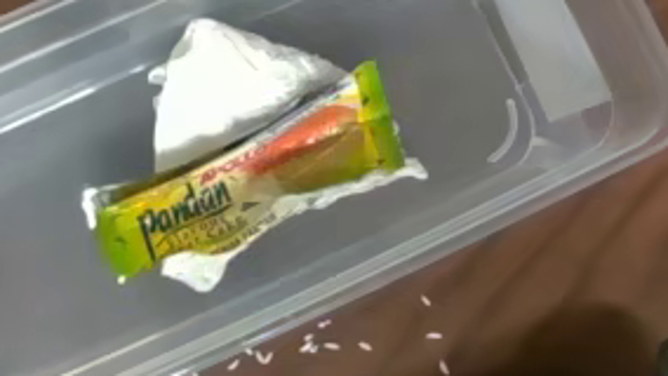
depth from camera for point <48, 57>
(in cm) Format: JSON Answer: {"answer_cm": 32}
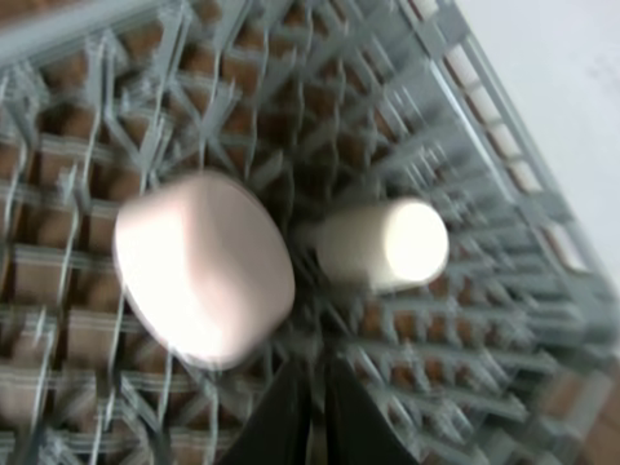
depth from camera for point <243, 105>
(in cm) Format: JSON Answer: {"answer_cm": 35}
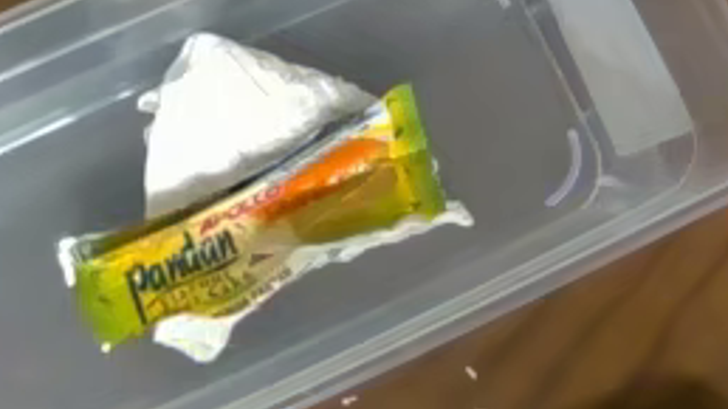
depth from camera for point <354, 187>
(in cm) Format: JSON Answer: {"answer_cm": 32}
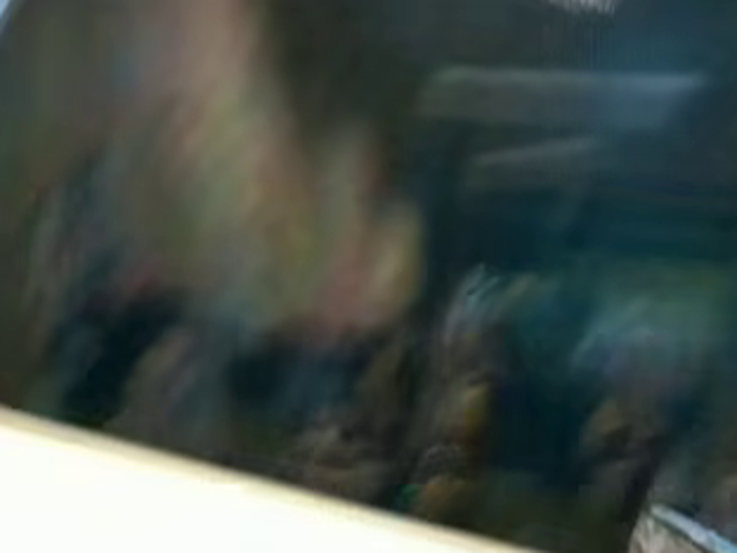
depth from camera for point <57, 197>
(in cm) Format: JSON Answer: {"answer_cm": 63}
